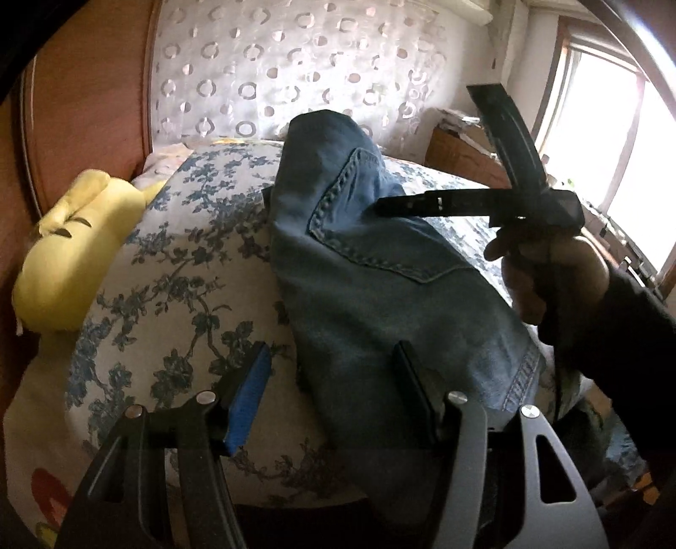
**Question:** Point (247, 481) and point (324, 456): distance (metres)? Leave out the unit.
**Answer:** 0.040

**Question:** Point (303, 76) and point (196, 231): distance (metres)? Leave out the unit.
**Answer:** 1.962

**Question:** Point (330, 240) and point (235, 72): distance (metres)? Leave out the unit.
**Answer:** 2.015

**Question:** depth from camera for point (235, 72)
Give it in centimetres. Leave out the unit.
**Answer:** 132.9

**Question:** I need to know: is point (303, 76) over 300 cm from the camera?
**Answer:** No

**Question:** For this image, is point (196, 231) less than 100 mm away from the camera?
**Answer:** No

